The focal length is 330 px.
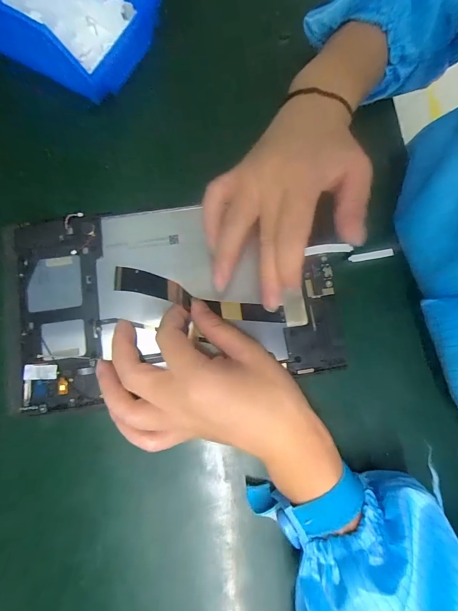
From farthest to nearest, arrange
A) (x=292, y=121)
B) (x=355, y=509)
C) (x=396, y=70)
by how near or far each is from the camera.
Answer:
(x=396, y=70) → (x=292, y=121) → (x=355, y=509)

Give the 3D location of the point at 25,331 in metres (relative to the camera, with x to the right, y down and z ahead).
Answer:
(-0.154, 0.020, 0.243)

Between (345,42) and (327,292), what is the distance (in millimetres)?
196

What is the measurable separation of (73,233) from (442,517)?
1.032ft

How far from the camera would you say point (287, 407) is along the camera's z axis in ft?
0.67

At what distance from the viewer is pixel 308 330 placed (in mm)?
252

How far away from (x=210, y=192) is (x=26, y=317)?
0.552 feet

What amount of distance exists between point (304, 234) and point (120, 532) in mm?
849

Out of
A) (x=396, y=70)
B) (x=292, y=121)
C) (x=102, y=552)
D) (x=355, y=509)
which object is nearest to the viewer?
(x=355, y=509)

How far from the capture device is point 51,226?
0.842 ft

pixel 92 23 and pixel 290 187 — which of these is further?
pixel 92 23

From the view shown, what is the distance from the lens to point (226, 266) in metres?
0.23

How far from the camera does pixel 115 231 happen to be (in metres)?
0.26

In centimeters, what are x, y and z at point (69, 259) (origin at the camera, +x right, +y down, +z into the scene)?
(-12.6, -3.7, 25.6)

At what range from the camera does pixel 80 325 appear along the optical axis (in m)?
0.25

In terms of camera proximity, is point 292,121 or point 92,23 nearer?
point 292,121

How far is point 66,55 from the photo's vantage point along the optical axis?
0.24m

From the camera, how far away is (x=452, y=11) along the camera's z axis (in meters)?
0.25

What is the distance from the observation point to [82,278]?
25.4cm

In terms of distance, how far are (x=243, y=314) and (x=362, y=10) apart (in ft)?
0.80

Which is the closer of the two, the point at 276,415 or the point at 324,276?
the point at 276,415

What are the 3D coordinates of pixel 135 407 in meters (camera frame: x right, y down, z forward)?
(-0.060, 0.066, 0.209)

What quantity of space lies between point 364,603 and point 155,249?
253mm
